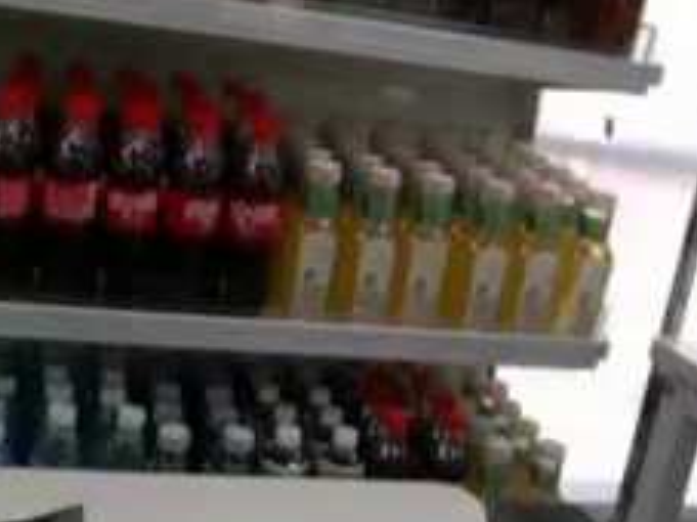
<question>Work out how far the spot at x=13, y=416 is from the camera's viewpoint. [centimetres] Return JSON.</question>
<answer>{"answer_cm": 121.6}</answer>
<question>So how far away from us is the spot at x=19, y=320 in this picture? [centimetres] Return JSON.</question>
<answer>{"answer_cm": 110.1}</answer>
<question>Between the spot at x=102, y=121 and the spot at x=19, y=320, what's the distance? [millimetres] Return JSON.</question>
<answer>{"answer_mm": 268}</answer>
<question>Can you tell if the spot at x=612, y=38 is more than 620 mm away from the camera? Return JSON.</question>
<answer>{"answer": true}</answer>
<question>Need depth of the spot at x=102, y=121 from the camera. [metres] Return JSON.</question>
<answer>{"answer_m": 1.214}</answer>
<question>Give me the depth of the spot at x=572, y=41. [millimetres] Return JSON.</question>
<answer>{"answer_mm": 1287}</answer>
